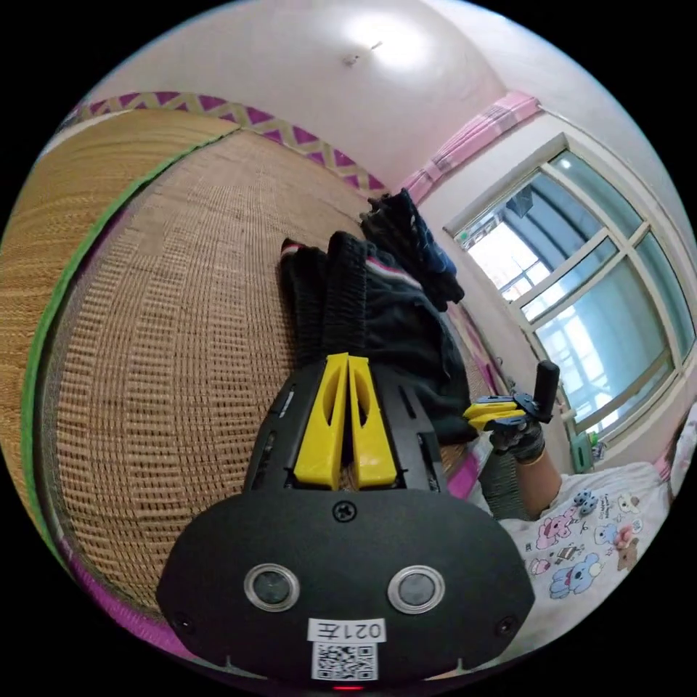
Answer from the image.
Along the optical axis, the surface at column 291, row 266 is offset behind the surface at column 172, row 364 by 11.8 cm.
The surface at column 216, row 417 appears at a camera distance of 14.0 cm.
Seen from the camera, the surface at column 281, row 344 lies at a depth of 22.0 cm.
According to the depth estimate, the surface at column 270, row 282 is 25.5 cm from the camera.
